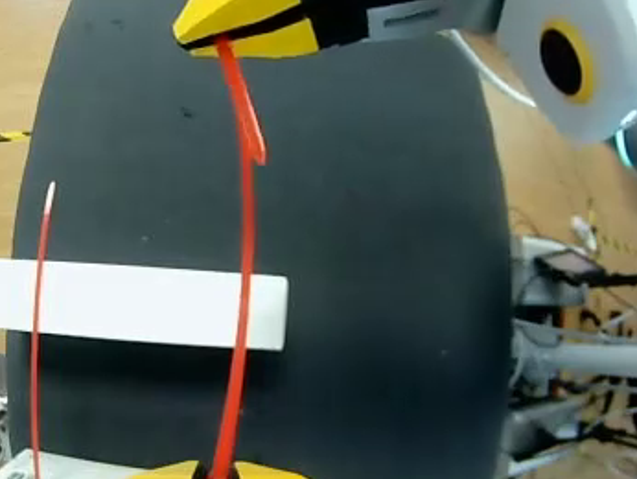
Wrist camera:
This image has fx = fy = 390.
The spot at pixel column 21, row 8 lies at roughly 113.0 cm from the camera.
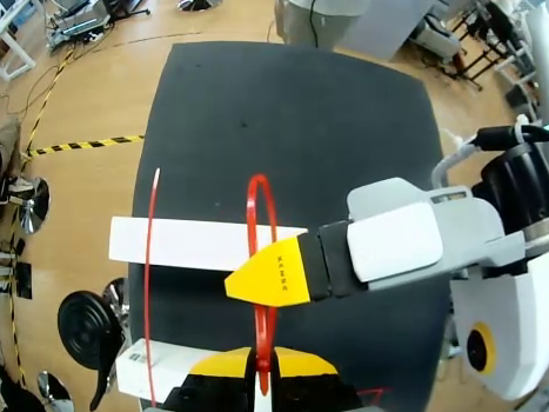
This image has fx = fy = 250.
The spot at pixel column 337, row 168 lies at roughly 47.7 cm from the camera.
